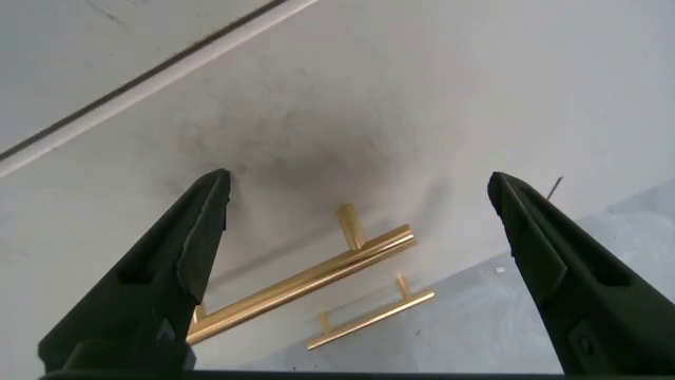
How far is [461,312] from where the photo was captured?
1.831 ft

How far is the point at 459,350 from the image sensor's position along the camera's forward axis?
53.8cm

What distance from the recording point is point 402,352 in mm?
563

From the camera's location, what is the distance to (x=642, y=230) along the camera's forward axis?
1.720 feet

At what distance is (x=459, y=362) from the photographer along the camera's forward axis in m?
0.53

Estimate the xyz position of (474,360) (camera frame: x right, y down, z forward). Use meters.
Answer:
(0.213, 0.263, 0.526)

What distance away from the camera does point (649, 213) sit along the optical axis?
0.53 metres

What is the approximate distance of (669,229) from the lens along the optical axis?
514 millimetres

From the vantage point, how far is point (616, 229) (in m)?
0.54

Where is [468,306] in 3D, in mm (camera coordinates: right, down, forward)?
(217, 190, 557)

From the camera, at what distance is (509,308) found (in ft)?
1.76
